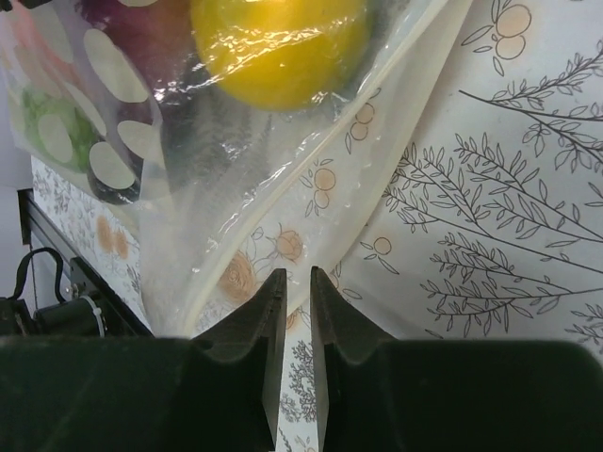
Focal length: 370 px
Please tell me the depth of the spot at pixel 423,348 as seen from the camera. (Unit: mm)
34 millimeters
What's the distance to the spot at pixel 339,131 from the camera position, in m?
0.169 meters
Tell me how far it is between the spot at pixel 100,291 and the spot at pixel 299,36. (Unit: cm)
38.0 centimeters
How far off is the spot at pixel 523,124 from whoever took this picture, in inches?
4.8 inches
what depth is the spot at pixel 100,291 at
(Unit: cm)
40.5 centimeters
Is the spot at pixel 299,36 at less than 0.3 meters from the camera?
yes
